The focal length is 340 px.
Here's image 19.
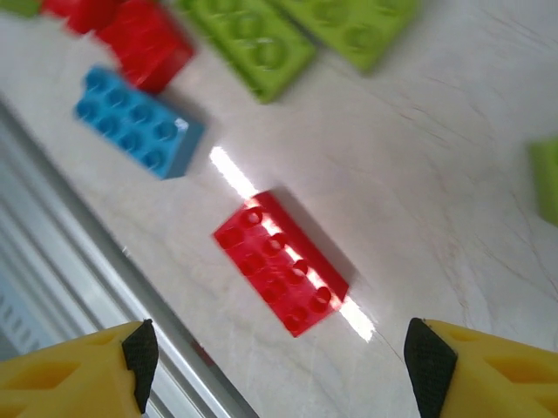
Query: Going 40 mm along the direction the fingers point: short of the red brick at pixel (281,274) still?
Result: Yes.
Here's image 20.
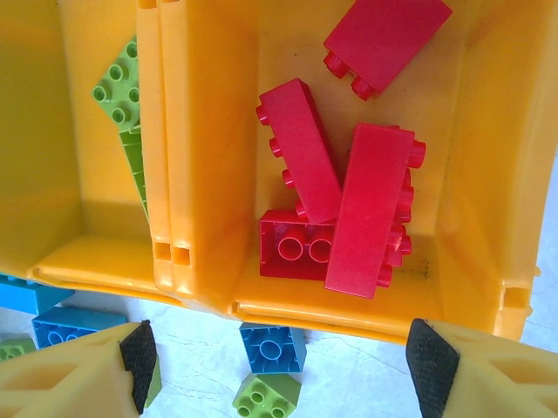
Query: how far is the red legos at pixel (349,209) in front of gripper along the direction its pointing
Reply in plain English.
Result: In the gripper's forward direction, the gap from the tips to the red legos at pixel (349,209) measures 48 mm.
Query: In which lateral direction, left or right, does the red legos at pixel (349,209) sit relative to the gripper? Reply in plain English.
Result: With the gripper as reference, the red legos at pixel (349,209) sits to the right.
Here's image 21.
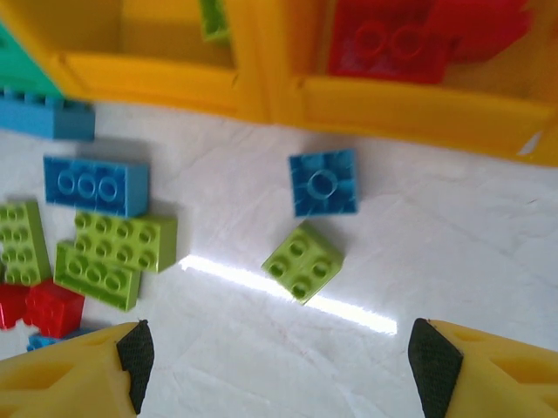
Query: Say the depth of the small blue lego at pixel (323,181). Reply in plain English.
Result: The estimated depth of the small blue lego at pixel (323,181) from the camera is 170 mm.
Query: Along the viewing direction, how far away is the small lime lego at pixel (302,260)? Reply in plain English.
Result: The range from the camera to the small lime lego at pixel (302,260) is 180 mm.
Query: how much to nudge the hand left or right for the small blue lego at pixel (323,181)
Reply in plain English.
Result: The lateral offset of the small blue lego at pixel (323,181) from the gripper fingertips is 22 mm right.
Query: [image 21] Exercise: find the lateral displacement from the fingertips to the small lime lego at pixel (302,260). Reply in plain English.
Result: For the fingers to line up with the small lime lego at pixel (302,260), the hand should shift 13 mm right.
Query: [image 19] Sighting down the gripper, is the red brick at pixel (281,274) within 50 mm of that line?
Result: Yes.
